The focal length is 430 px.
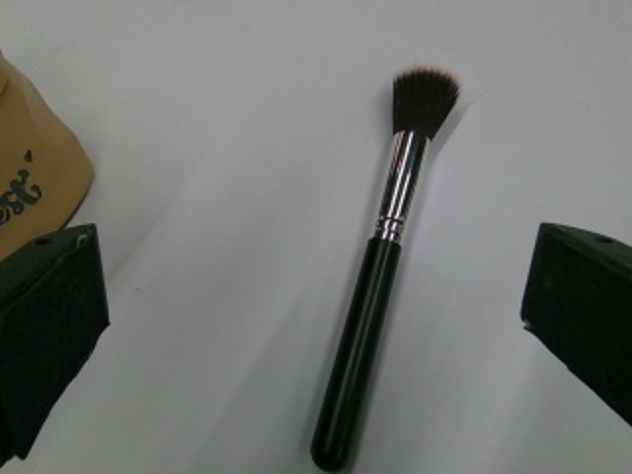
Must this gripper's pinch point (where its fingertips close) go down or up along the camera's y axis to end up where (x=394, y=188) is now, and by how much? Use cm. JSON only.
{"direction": "up", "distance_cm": 1.9}

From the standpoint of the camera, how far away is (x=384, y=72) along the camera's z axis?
0.627 ft

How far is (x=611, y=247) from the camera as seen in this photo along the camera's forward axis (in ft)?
0.263

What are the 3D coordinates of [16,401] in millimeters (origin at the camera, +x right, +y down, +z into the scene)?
(-45, 25, 60)

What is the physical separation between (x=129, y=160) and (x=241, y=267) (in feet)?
0.223

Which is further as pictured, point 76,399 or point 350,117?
point 350,117

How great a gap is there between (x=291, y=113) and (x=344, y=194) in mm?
45

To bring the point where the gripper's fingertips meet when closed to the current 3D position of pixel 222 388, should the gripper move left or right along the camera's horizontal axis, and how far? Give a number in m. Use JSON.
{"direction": "left", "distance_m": 0.032}

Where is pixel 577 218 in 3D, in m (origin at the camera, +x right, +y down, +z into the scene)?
(0.095, -0.007, 0.164)

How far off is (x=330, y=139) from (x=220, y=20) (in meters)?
0.087

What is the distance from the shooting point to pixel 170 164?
0.171 metres

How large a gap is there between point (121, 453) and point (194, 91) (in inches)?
5.67

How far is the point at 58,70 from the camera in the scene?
0.627 ft

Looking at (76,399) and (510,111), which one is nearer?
(76,399)

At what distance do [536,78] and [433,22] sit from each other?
0.172 ft

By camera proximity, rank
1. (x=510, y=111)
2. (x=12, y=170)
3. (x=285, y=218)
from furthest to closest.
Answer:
(x=510, y=111) → (x=285, y=218) → (x=12, y=170)

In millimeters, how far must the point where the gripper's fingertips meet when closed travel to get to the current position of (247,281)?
50

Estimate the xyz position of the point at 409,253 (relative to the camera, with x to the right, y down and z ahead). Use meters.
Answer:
(0.033, 0.006, 0.157)

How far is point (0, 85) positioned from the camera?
0.117 metres

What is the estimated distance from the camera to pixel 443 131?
179 mm

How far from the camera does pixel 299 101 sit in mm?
184

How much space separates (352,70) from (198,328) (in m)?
0.128

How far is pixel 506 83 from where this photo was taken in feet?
0.619

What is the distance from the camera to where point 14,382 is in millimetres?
60

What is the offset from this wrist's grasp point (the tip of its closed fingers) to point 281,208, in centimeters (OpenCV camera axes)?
(-1.5, -1.3, 5.2)

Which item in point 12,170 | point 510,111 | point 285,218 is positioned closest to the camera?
point 12,170

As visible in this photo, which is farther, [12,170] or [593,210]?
[593,210]
